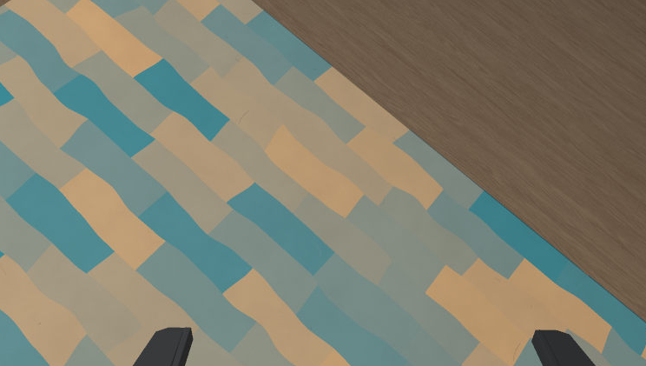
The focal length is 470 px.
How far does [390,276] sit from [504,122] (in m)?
1.086

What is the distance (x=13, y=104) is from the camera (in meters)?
0.350

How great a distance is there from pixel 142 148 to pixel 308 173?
12.3cm

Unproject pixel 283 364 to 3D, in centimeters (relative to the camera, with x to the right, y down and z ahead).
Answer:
(-2.6, 11.9, 31.1)

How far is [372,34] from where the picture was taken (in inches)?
52.79

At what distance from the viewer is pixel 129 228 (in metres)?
0.330

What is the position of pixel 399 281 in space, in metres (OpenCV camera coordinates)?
(0.055, 0.071, 0.338)

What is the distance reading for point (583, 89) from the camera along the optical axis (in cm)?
136.3

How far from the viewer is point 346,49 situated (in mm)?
1314

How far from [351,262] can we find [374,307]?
35 millimetres

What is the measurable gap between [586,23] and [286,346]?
154.1 cm

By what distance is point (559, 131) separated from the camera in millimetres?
1304

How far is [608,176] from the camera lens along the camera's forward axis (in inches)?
50.12

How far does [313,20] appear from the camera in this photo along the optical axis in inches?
52.51

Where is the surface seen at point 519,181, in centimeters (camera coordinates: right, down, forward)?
(52.4, -0.5, 123.8)

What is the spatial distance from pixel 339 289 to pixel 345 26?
113.6 cm

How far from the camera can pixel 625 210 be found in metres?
1.244
